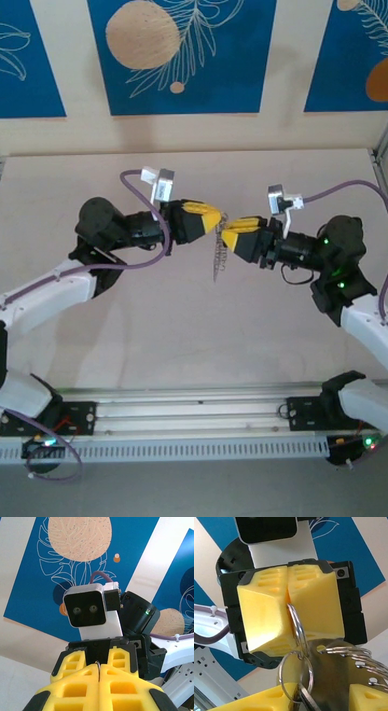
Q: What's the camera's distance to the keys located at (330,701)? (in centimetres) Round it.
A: Around 9 cm
